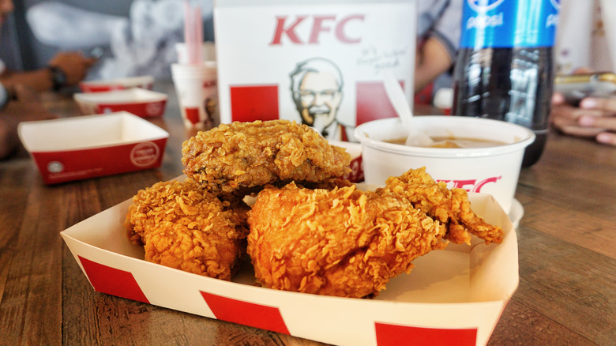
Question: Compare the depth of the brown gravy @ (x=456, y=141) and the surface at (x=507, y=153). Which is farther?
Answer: That's the brown gravy @ (x=456, y=141).

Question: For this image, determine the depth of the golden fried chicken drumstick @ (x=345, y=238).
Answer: 251 mm from the camera.

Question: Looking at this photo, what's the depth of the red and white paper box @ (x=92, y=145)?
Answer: The camera is 522 mm from the red and white paper box @ (x=92, y=145).

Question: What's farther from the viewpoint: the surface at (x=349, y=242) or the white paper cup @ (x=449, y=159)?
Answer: The white paper cup @ (x=449, y=159) is further away.

